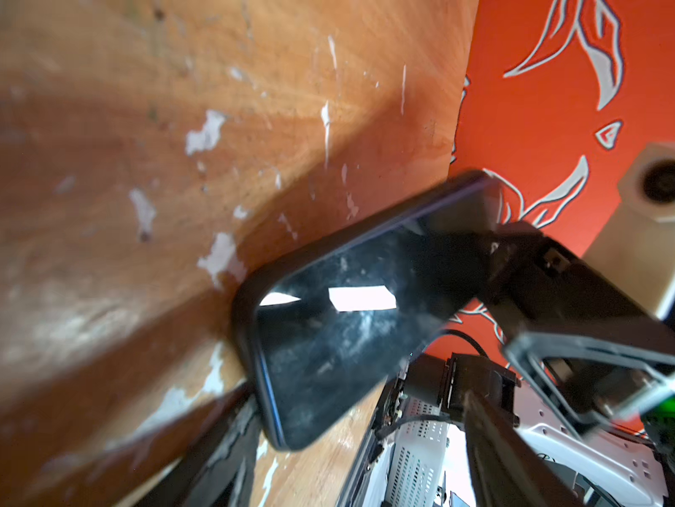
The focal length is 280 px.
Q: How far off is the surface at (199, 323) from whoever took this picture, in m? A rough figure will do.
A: 0.07 m.
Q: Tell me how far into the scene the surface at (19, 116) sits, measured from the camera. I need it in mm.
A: 39 mm.
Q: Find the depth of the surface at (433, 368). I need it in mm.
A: 399 mm.
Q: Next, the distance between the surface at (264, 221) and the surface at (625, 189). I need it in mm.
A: 193 mm.
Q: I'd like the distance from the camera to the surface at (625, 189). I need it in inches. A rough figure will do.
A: 6 in.
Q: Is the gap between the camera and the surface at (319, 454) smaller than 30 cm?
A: Yes.
